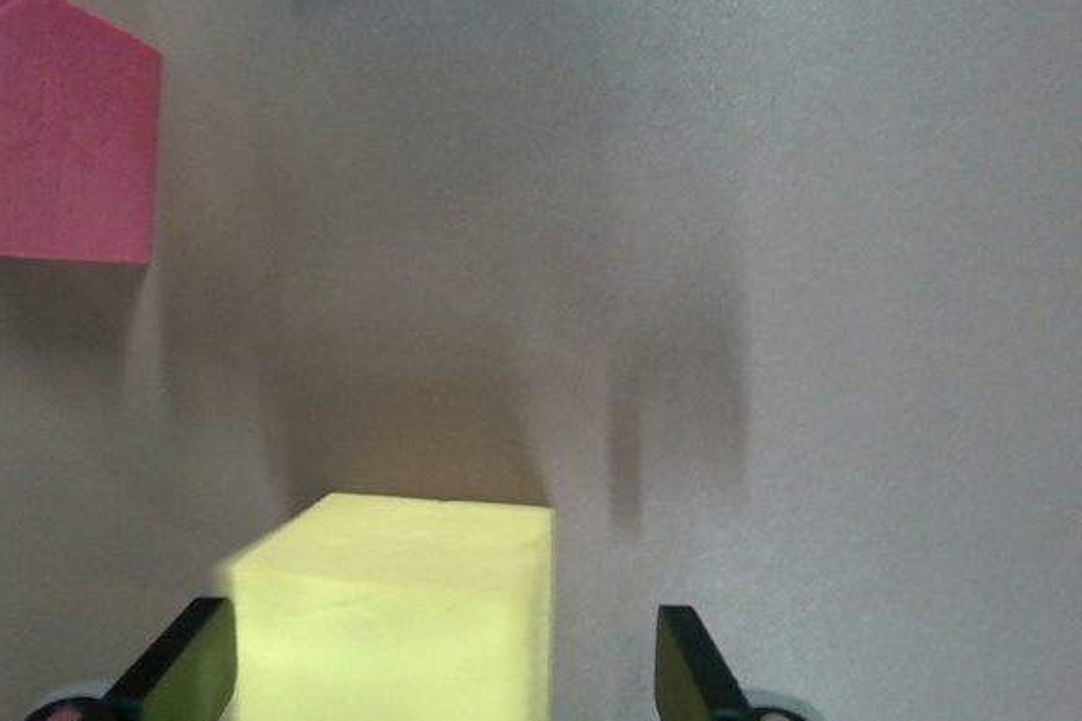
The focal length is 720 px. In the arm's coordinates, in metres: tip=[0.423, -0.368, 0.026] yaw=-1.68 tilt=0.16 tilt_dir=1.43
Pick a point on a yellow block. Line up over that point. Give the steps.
Yellow block: at (393, 613)
Going straight down, the gripper lands at: (446, 642)
Offset right in the picture ≈ -0.003 m
Offset up in the picture ≈ 0.019 m
Picture right, in the arm's axes = (cos(yaw), sin(yaw)) = (cos(-1.68), sin(-1.68)) = (-0.109, -0.994)
Picture up, in the arm's axes = (-sin(yaw), cos(yaw)) = (0.994, -0.109)
Move = offset right × picture right + offset up × picture up = -0.003 × (-0.109, -0.994) + 0.019 × (0.994, -0.109) = (0.019, 0.001) m
Goal = tip + move = (0.423, -0.368) + (0.019, 0.001) = (0.442, -0.367) m
Distance to move = √(0.019² + 0.001²) = 0.019 m
Lined up before the move (within 0.02 m)? 0.019 < 0.02, so yes
